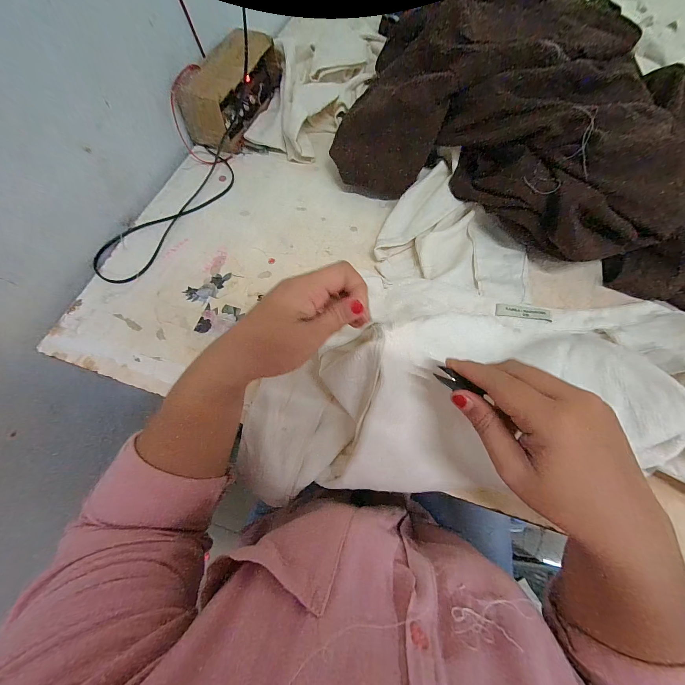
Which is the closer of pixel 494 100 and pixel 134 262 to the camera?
pixel 494 100

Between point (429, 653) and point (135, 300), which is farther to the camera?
point (135, 300)

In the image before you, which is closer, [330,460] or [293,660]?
[293,660]

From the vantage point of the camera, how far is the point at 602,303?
1.198 feet

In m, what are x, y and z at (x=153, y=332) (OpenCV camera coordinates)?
(-0.230, -0.012, 0.357)

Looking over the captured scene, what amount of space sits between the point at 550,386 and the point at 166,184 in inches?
21.37

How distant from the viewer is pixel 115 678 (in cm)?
14.3

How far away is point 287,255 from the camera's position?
15.86 inches

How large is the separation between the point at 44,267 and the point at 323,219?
339mm

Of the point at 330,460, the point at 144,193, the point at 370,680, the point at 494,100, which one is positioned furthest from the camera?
the point at 144,193

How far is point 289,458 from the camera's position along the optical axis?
0.288 m

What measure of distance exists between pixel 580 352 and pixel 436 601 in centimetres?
27.1

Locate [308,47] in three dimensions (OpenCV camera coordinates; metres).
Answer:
(-0.058, -0.500, 0.498)

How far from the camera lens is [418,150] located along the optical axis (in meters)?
0.394

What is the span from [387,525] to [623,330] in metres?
0.341

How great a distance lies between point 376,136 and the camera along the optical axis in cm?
40.2

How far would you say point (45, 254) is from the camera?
0.334 meters

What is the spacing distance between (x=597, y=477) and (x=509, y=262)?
31.3 cm

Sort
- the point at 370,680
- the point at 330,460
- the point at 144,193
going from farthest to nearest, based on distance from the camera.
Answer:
the point at 144,193 > the point at 330,460 > the point at 370,680

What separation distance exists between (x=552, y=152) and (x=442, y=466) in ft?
1.188

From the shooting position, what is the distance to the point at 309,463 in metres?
0.289

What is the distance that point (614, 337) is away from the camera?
33.0 centimetres

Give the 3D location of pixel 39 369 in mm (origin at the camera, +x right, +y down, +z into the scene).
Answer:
(-311, 28, 302)
